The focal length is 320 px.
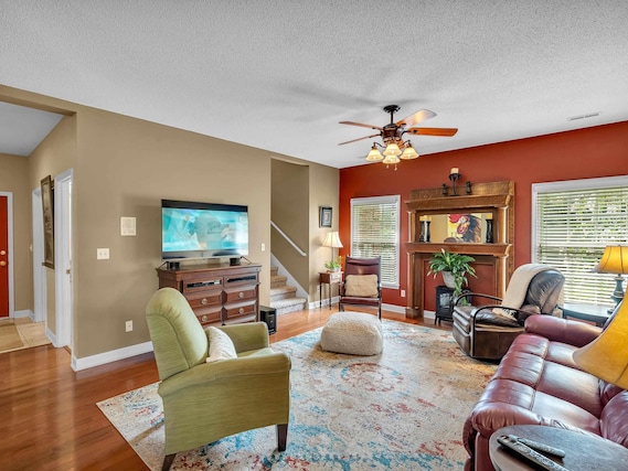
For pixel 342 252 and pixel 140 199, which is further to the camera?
pixel 342 252

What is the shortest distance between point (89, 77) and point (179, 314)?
219cm

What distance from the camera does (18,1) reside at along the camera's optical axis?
5.64 feet

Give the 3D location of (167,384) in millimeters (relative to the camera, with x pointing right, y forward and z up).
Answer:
(-823, 1760, -833)

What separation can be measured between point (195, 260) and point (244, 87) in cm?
225

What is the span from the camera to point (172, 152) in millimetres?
3842

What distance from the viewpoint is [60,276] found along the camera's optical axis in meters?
3.68

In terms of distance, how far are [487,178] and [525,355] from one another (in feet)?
10.2

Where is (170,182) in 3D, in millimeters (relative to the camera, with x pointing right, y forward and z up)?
(-1748, 3824, 644)

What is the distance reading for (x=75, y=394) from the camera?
8.77 ft

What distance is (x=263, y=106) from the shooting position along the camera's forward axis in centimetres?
324

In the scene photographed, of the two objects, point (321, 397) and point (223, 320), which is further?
point (223, 320)

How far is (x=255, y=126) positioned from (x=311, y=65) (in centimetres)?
155

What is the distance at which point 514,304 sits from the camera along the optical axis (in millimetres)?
3539

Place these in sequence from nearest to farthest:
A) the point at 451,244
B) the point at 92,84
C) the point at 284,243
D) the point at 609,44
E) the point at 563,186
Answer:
the point at 609,44 → the point at 92,84 → the point at 563,186 → the point at 451,244 → the point at 284,243

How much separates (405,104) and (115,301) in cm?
366

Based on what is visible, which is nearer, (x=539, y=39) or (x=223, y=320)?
(x=539, y=39)

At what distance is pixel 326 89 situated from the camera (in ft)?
9.42

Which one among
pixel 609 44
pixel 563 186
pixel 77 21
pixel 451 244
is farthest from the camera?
pixel 451 244

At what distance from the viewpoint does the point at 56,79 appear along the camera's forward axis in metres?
2.59

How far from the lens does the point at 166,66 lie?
2.43 metres

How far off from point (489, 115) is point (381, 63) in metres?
1.80

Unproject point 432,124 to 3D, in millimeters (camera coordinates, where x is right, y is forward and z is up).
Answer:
(1383, 3849, 1314)
